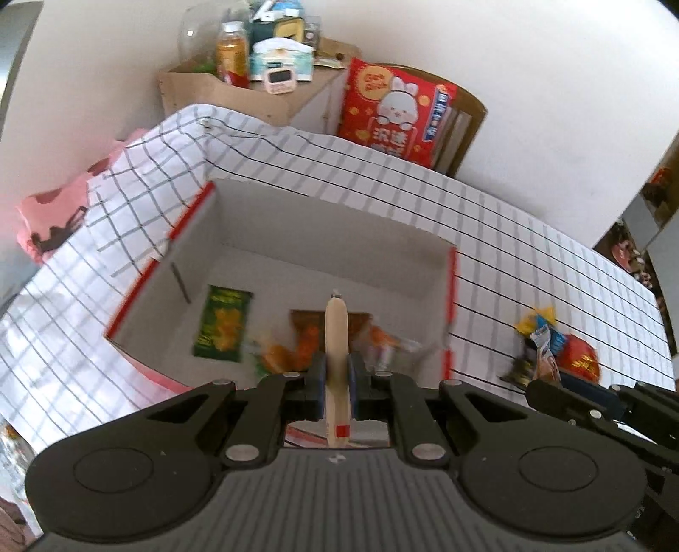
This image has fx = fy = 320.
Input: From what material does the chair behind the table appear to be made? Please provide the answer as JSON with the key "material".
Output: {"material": "wood"}
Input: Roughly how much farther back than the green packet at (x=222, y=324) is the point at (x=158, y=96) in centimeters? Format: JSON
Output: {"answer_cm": 23.9}
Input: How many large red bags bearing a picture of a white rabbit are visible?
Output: There is one such bag.
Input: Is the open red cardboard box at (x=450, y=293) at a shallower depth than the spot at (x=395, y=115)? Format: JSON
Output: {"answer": true}
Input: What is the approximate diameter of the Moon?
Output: The Moon is approximately 3,474 kilometres in diameter.
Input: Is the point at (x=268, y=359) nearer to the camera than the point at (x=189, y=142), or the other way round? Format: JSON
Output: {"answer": "point at (x=268, y=359)"}
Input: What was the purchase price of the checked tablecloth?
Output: Cannot be determined from the photo.
